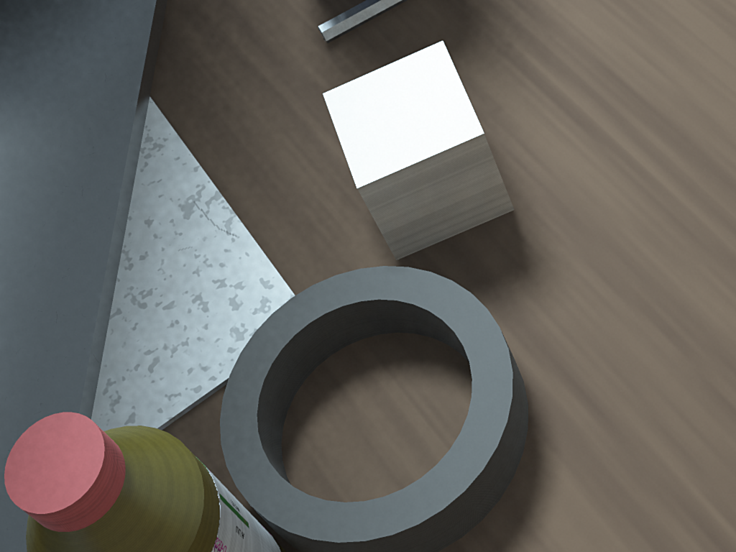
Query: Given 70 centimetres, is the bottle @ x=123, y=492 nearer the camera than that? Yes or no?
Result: Yes.
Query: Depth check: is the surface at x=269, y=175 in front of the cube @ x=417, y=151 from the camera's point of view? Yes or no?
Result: No.
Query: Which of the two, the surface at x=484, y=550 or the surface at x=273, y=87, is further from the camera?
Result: The surface at x=273, y=87.
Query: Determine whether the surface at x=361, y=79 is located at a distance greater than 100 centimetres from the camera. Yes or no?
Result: No.
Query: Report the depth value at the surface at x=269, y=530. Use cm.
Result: 49.8 centimetres.
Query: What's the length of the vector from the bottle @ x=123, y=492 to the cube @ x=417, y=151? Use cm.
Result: 17.0 centimetres.
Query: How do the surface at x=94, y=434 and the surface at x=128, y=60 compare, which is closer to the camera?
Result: The surface at x=94, y=434.
